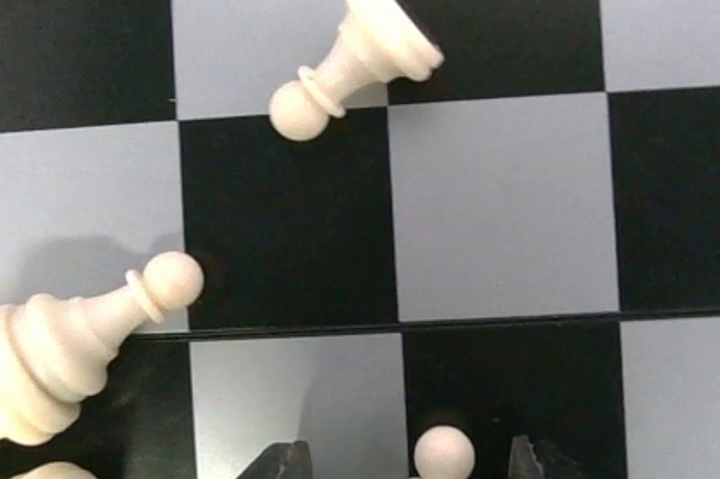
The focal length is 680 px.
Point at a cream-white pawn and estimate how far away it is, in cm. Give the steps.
Location: (384, 47)
Edge pixels: (273, 126), (407, 15)
Apparent size = √((407 − 273)² + (126 − 15)²) = 174 px
True size ≈ 2.4 cm
Depth = focal length × true size / apparent size = 680 × 2.4 / 174 = 9.4 cm
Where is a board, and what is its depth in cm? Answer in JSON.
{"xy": [649, 235], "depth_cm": 9.7}
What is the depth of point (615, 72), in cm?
9.8
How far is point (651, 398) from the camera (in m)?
0.097
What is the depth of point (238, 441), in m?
0.101
